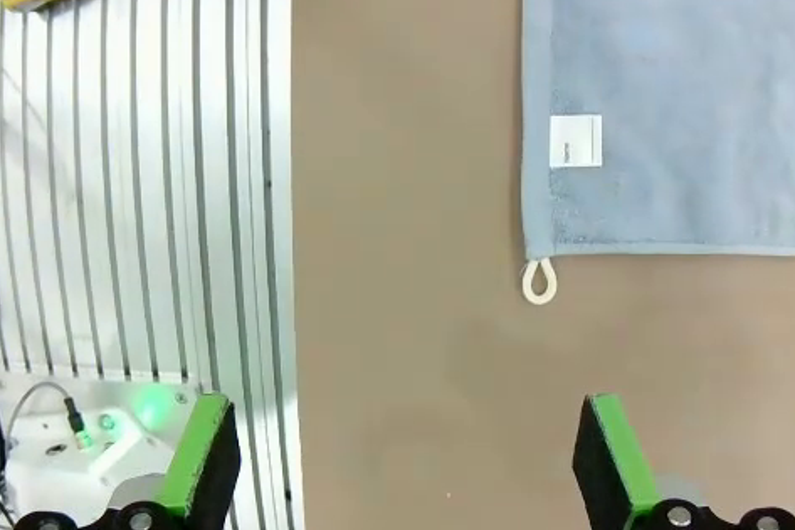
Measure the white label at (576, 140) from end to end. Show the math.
Real size ≈ 3.2 cm
Opposite edges: (576, 115), (576, 167)
Size in pixels = 167 − 115 = 52 px
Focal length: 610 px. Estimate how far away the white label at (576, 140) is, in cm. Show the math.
Distance = focal length × real size / size in pixels = 610 × 3.2 / 52 = 37.5 cm
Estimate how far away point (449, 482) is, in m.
0.403
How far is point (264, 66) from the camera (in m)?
0.486
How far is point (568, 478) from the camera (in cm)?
40.2
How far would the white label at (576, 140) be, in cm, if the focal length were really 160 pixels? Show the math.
Distance = focal length × real size / size in pixels = 160 × 3.2 / 52 = 9.8 cm
